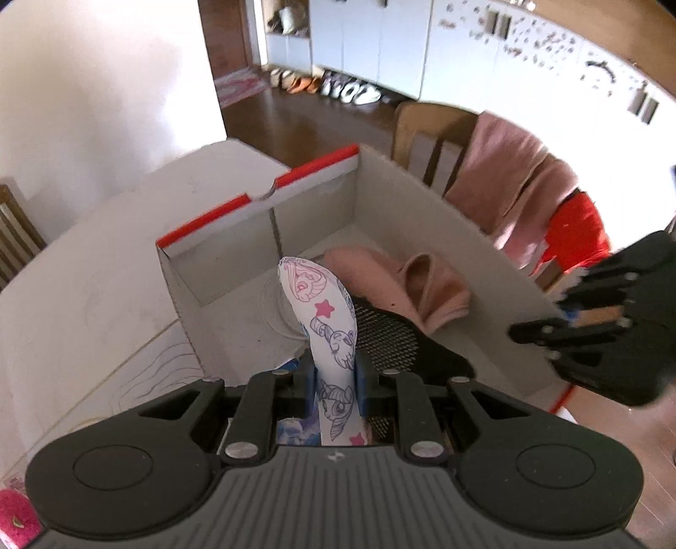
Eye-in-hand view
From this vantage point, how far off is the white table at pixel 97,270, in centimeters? around 33.8 centimeters
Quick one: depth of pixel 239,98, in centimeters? around 212.7 centimeters
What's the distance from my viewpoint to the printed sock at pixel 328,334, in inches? around 5.3 inches
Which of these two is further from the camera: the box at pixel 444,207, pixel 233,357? pixel 233,357
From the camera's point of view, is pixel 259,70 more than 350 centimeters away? no
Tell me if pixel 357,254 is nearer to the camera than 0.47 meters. yes
